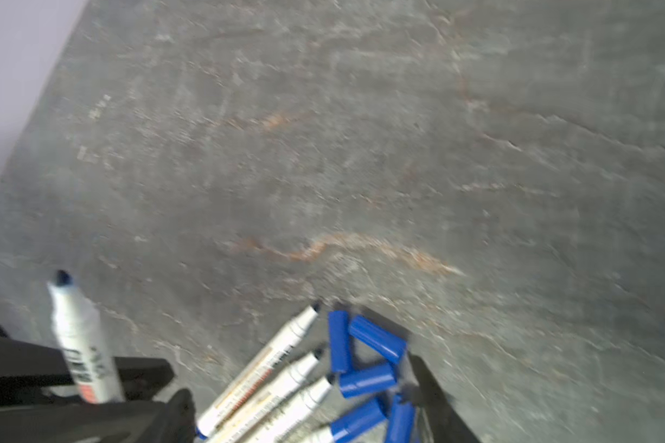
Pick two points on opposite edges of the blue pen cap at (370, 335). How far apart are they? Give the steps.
Real span: about 3.5 cm
Edges: (350, 324), (403, 354)
Span in the image = sqrt((403 - 350)^2 + (354 - 324)^2) = 61 px
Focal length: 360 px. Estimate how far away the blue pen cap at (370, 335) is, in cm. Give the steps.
Distance from the camera = focal length * real span / span in the image = 360 * 3.5 / 61 = 20.7 cm
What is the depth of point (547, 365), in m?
0.187
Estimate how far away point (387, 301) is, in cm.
23.4
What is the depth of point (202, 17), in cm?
39.4
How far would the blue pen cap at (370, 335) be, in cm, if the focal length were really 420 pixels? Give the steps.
Distance from the camera = focal length * real span / span in the image = 420 * 3.5 / 61 = 24.1 cm
